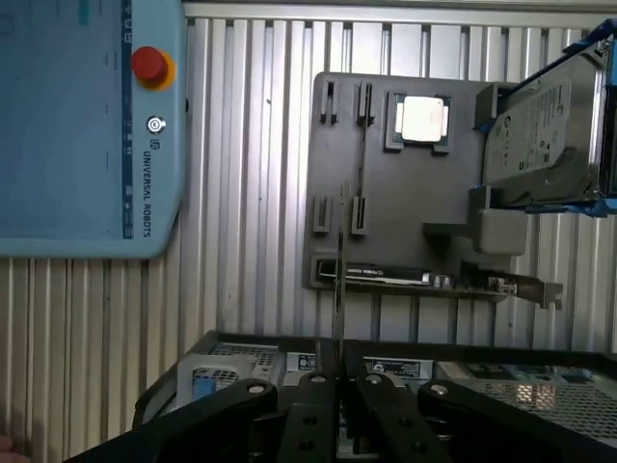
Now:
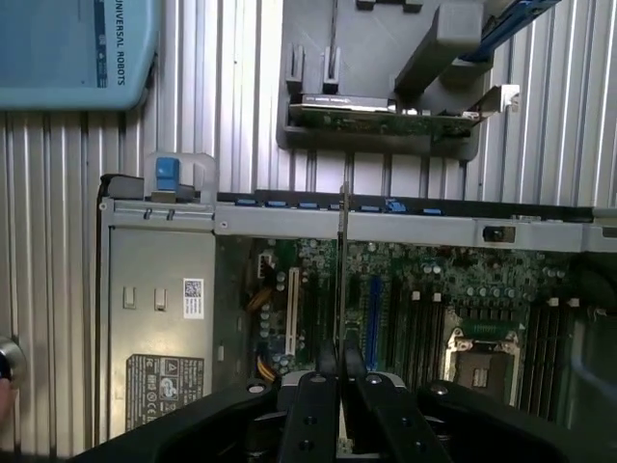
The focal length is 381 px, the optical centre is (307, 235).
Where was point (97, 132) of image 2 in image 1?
[120, 273]
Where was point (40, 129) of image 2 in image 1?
[63, 269]
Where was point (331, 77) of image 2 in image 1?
[359, 227]
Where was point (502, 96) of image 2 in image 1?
[545, 293]
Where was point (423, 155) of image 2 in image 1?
[452, 297]
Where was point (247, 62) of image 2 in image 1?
[272, 202]
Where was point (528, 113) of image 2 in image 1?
[558, 253]
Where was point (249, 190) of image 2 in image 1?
[273, 331]
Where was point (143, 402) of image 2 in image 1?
out of view
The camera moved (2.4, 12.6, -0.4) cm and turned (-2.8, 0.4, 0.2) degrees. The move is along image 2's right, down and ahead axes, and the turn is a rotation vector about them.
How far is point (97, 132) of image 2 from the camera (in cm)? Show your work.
In image 1: (120, 273)
Lens distortion: small
Without the rotation = (120, 273) rotated by (2.8, -0.4, -0.2) degrees = (117, 255)
Parallax in y = 255 − 132 = 123 px
Pixels from centre = 255 − 235 = 20 px
Depth = (focal length × move down − pixels from centre × move ahead) / parallax = (381 × 12.6 − 20 × (-0.4)) / 123 = (4800.6 − (-8)) / 123 = 4808.6 / 123 = 39.1 cm
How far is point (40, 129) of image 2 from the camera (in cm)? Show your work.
In image 1: (63, 269)
Lens distortion: small
Without the rotation = (63, 269) rotated by (2.8, -0.4, -0.2) degrees = (60, 251)
Parallax in y = 251 − 129 = 122 px
Pixels from centre = 251 − 235 = 16 px
Depth = (focal length × move down − pixels from centre × move ahead) / parallax = (381 × 12.6 − 16 × (-0.4)) / 122 = (4800.6 − (-6.4)) / 122 = 4807 / 122 = 39.4 cm
